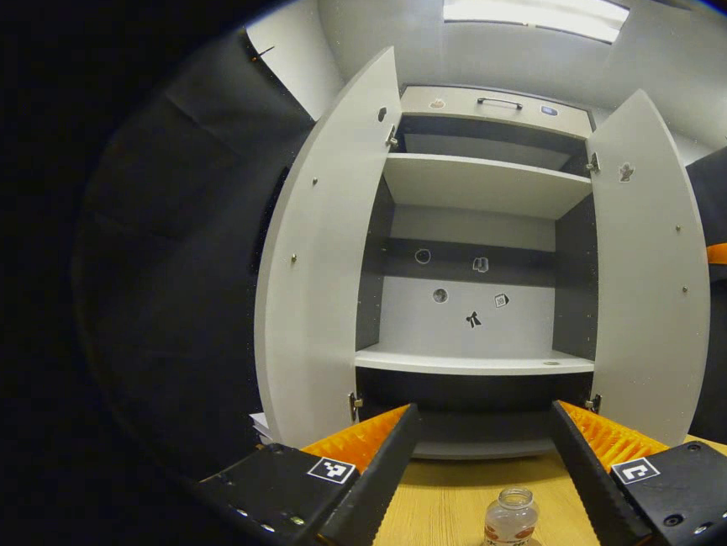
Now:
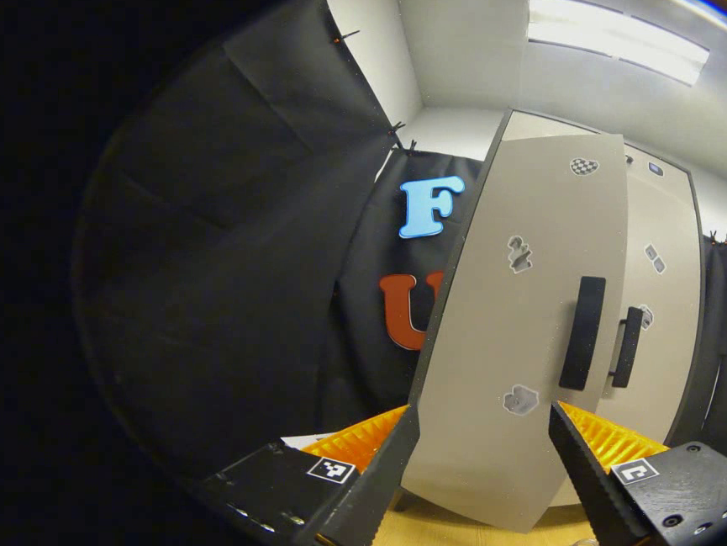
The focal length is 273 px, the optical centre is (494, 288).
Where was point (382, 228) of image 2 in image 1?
hidden
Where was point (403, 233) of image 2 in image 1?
hidden
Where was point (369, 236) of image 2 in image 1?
hidden
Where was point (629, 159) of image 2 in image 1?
[518, 106]
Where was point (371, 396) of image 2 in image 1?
hidden
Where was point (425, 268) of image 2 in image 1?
hidden
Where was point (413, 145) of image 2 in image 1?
hidden
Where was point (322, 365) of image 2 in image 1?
hidden
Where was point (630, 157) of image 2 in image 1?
[519, 104]
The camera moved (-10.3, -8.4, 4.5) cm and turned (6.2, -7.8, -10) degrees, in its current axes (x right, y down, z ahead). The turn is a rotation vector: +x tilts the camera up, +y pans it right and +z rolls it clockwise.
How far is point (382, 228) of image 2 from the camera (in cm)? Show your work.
Match in image 1: hidden, so can't triangulate
Depth ≈ 104.5 cm
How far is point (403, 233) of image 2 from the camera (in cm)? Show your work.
Match in image 1: hidden, so can't triangulate
Depth ≈ 104.9 cm
